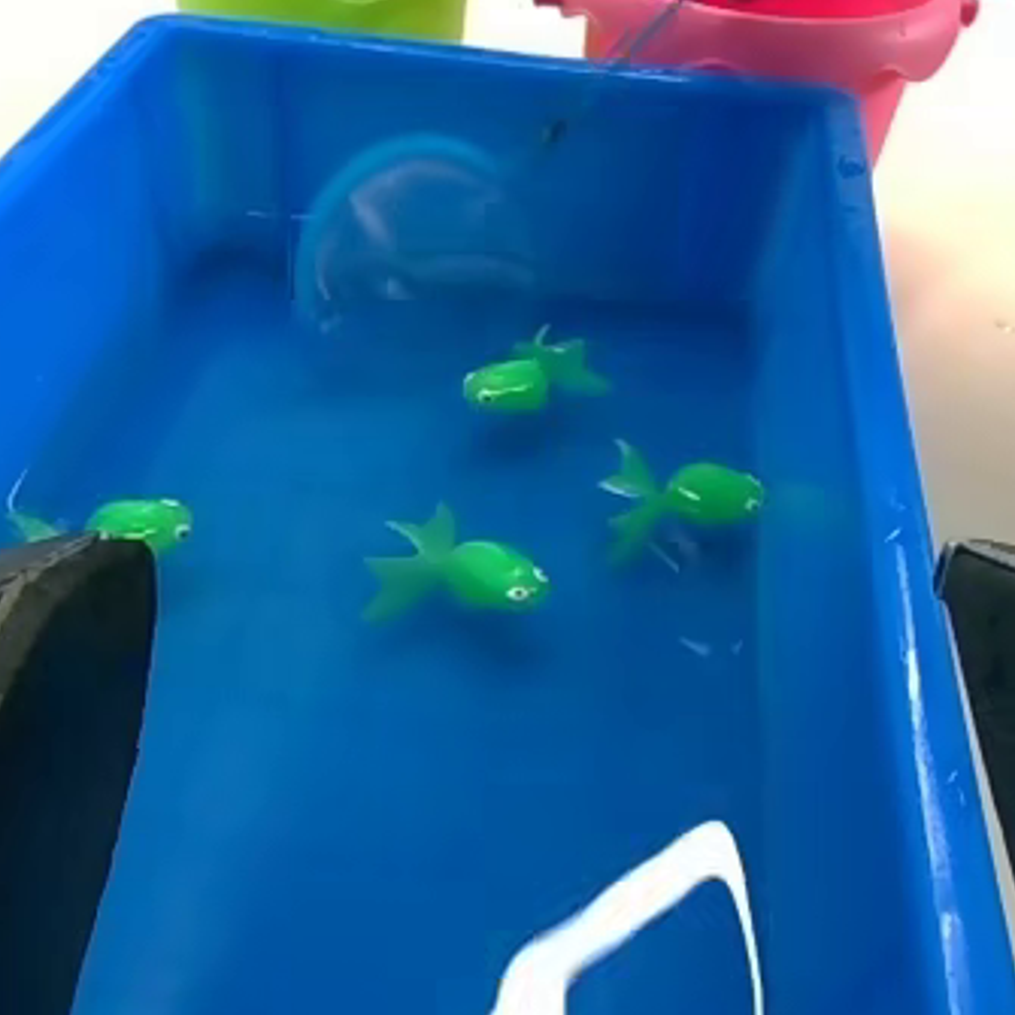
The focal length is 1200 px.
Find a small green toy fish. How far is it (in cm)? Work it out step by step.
Pixel: (489, 577)
Edges: (367, 565), (521, 554)
Span in the image = sqrt((521 - 367)^2 + (565 - 554)^2) = 154 px
Physical span: about 3.5 cm
Distance = focal length * physical span / span in the image = 1200 * 3.5 / 154 = 27.3 cm
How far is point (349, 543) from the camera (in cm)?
27.0
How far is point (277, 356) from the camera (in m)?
0.323
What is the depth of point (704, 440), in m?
0.300
